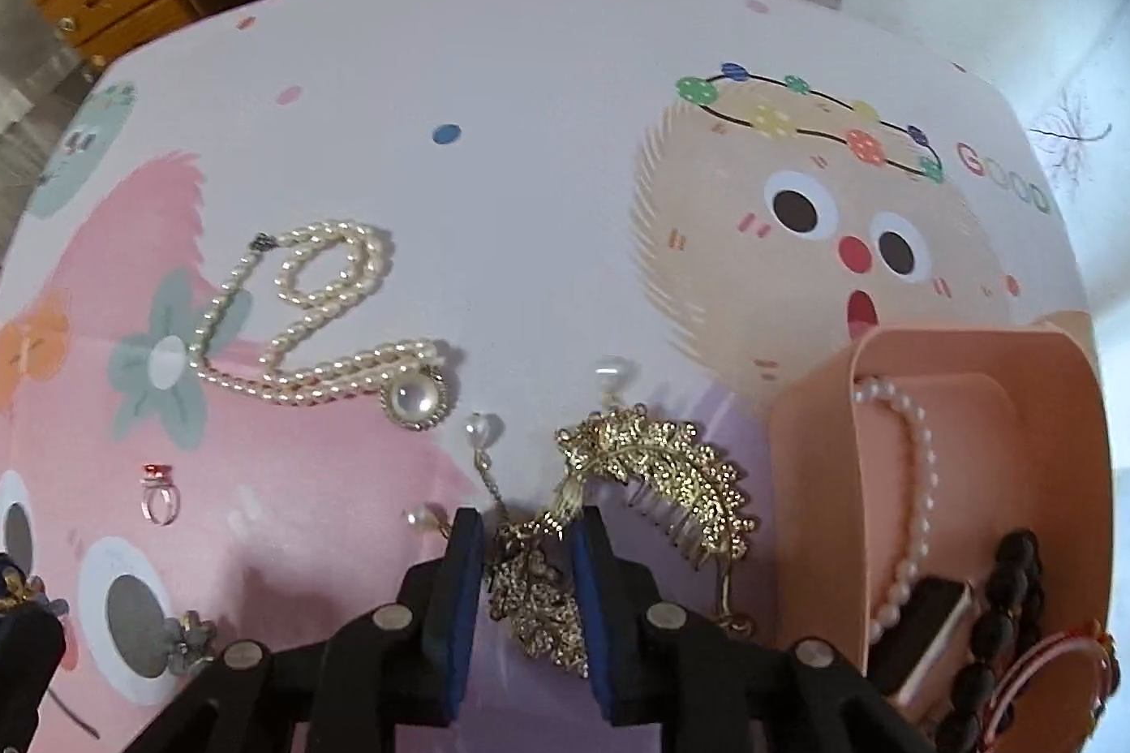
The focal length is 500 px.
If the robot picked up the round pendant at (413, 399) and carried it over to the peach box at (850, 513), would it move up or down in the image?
down

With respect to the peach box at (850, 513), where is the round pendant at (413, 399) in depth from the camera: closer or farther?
farther

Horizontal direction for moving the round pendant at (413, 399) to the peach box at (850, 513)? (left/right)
right

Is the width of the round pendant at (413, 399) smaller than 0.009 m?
No.

